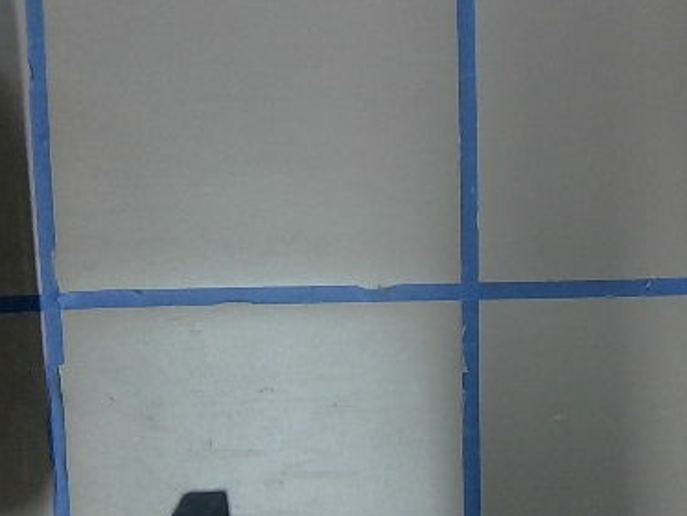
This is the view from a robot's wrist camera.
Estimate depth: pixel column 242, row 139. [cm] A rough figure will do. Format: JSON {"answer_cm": 49}
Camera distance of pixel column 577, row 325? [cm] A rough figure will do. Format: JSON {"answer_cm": 48}
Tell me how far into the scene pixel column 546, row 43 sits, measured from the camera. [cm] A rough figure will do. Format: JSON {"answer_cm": 47}
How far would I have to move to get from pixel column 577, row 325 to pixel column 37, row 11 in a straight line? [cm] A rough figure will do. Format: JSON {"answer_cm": 35}
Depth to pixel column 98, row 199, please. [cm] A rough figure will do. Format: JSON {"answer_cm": 50}
